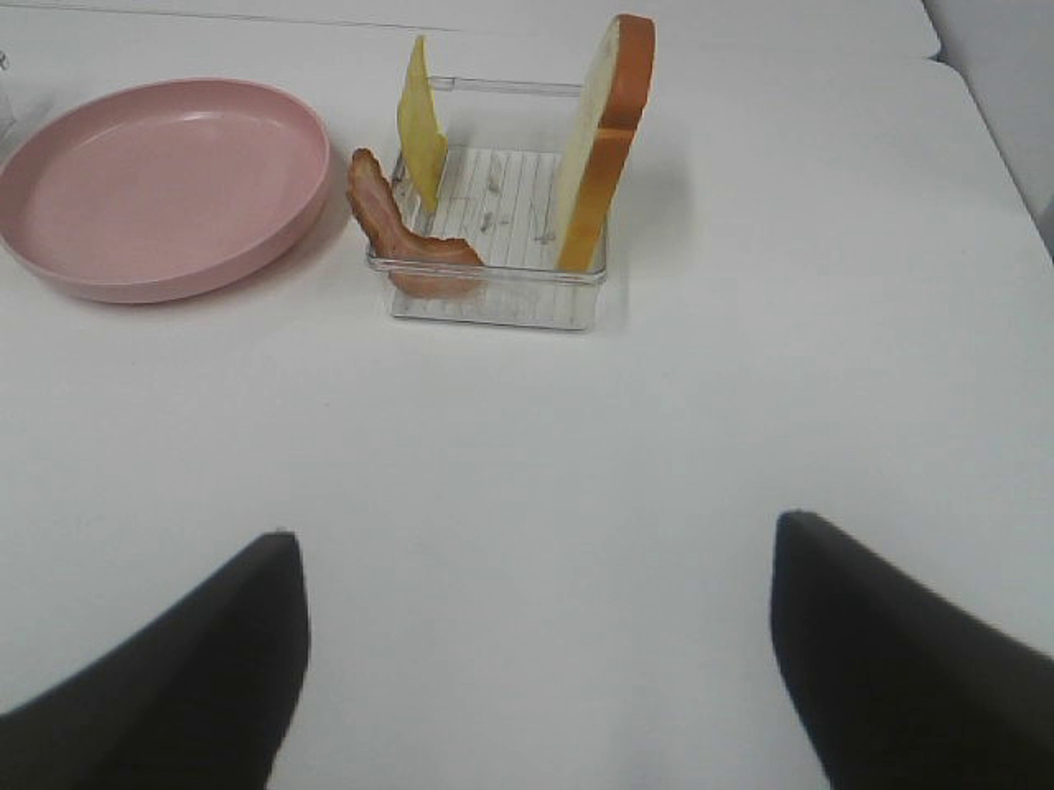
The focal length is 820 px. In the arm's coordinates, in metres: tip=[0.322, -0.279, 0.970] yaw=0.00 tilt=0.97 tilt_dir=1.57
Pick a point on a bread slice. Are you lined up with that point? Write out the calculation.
Bread slice: pixel (616, 86)
Going straight down, the gripper lands: below the image
Gap right in the image ~ 0.051 m
Gap up in the image ~ 0.306 m
Image right, in the arm's axes = (cos(yaw), sin(yaw)) = (cos(0.00), sin(0.00)) = (1.000, 0.000)
Image up, in the arm's axes = (-sin(yaw), cos(yaw)) = (0.000, 1.000)
Move = gap right * image right + gap up * image up = 0.051 * (1.000, 0.000) + 0.306 * (0.000, 1.000) = (0.051, 0.306) m
New position = tip + move = (0.322, -0.279) + (0.051, 0.306) = (0.373, 0.027) m
Distance to move = sqrt(0.051**2 + 0.306**2) = 0.310 m
Lined up (within 0.02 m)? 0.310 >= 0.02, so no
